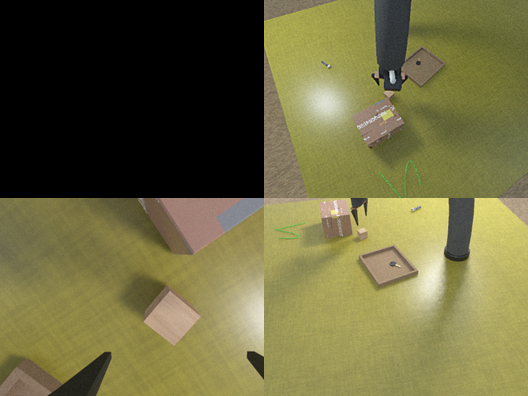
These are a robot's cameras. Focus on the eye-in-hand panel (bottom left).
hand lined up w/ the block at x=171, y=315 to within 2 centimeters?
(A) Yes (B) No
(A)
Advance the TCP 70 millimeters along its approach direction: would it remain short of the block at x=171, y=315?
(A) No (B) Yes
(A)
